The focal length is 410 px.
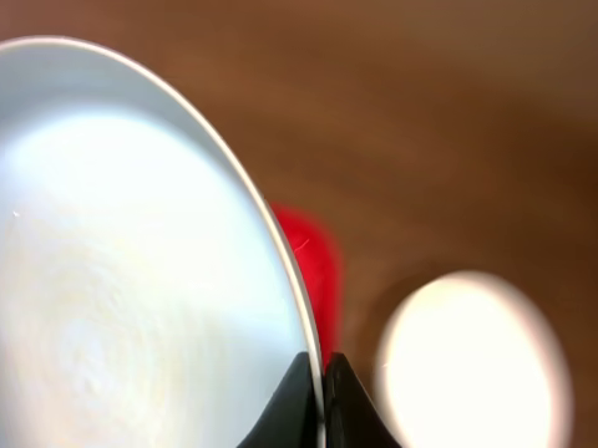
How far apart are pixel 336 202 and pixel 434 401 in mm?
186

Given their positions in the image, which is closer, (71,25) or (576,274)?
(71,25)

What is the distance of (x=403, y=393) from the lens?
0.318 meters

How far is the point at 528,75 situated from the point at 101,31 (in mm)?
488

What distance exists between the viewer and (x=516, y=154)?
45.5 centimetres

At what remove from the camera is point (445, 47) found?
1.548ft

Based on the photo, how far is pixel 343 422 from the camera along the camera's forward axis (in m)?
0.062

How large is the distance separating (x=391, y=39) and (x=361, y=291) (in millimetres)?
290

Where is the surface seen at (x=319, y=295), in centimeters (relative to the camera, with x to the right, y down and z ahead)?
(1.7, 5.8, 32.8)

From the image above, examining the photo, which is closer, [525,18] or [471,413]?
[471,413]

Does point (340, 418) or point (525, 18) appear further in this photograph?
point (525, 18)

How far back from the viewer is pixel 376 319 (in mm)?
339

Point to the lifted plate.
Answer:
(112, 249)

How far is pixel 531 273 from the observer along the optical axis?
40.8cm

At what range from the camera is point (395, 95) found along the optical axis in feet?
1.390

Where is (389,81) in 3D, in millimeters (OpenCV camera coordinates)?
(97, -153, 426)

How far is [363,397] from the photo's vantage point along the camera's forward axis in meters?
0.070

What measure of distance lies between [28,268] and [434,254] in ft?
1.058
